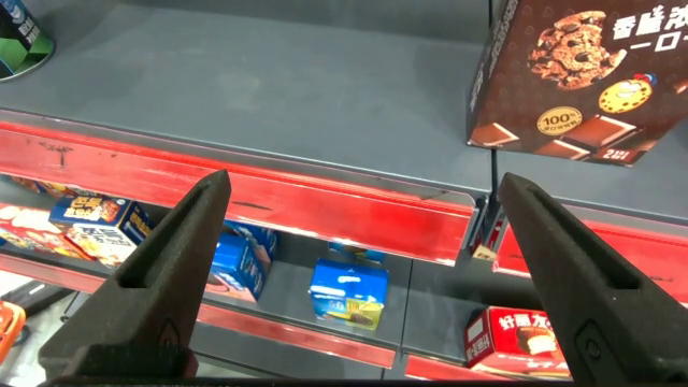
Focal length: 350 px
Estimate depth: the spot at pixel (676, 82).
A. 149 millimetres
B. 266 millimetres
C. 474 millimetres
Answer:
A. 149 millimetres
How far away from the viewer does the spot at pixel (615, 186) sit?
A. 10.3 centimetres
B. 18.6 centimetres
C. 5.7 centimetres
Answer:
B. 18.6 centimetres
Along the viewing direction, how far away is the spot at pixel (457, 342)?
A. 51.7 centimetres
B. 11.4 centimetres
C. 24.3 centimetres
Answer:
A. 51.7 centimetres
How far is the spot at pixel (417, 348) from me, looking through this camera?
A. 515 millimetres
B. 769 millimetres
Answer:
A. 515 millimetres
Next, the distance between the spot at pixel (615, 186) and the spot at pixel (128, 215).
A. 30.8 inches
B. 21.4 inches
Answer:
B. 21.4 inches
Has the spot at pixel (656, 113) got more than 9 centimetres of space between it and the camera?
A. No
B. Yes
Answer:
B. Yes
